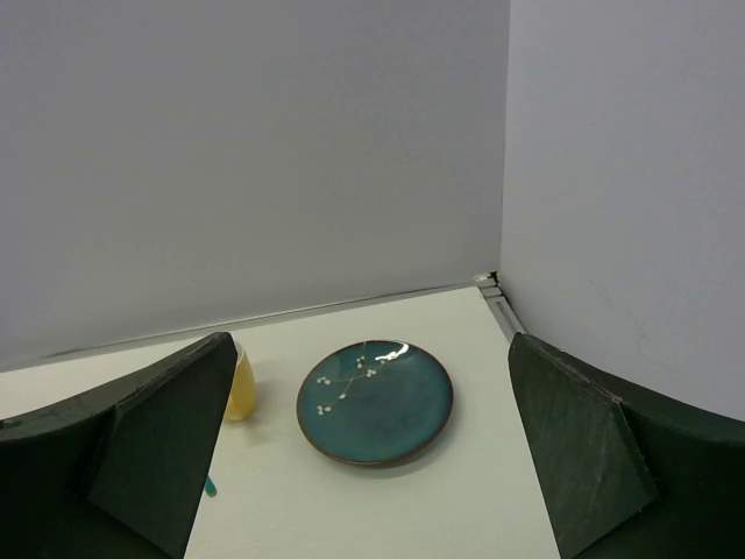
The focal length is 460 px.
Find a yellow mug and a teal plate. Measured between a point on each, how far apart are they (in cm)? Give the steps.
Yellow mug: at (241, 401), depth ≈ 62.2 cm
Teal plate: at (376, 401), depth ≈ 63.9 cm
Gap in the image plane ≈ 18.4 cm
Depth gap = 63.9 - 62.2 = 1.7 cm
Straight-line distance = √(gap in the image plane² + depth gap²) = √(18.4² + 1.7²) = 18.5 cm
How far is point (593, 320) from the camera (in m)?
0.57
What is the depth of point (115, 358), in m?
0.80
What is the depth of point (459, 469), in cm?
55.0
